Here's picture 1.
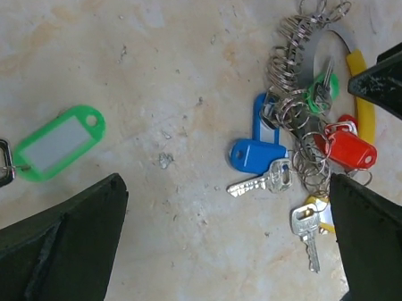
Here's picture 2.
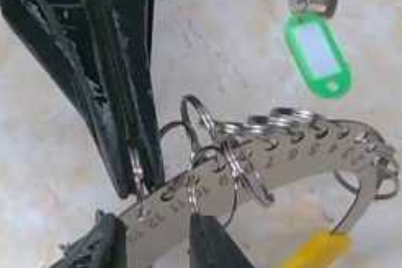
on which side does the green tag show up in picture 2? Right
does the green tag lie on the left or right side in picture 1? Left
